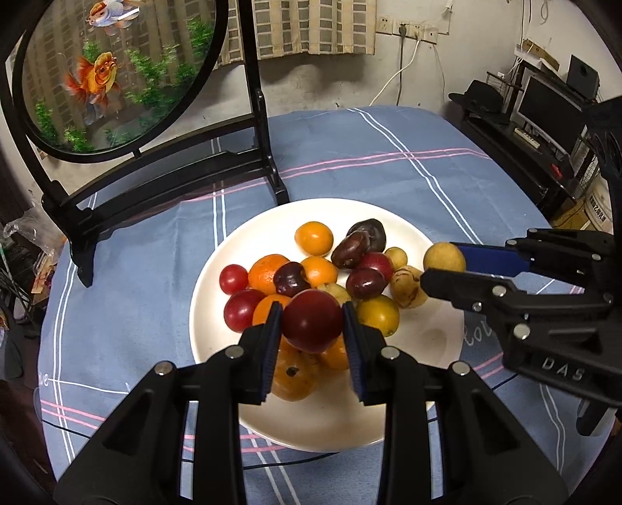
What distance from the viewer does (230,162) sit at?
304mm

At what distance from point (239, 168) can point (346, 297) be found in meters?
0.23

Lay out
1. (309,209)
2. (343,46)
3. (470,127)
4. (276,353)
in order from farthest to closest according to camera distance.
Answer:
(470,127) → (343,46) → (309,209) → (276,353)

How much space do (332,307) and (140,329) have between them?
232 mm

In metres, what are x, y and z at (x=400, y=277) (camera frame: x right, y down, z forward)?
(0.082, 0.028, 0.207)

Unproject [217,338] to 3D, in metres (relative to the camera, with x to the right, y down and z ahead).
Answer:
(-0.086, 0.085, 0.196)

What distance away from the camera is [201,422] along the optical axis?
0.04 metres

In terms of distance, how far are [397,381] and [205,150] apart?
1.529 feet

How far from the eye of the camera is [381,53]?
714mm

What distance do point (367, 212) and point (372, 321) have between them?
130mm

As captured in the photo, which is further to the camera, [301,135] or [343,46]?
[343,46]

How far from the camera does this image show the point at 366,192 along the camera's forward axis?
1.014 feet

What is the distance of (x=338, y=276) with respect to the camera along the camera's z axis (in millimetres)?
240

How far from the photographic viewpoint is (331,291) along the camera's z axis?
188 millimetres

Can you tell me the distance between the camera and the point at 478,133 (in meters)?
0.80

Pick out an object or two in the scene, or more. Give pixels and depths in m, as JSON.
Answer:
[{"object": "round dark-red plum", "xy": [311, 319], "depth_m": 0.105}]

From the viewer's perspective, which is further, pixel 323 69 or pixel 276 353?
pixel 323 69

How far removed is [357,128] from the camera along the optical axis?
0.40m
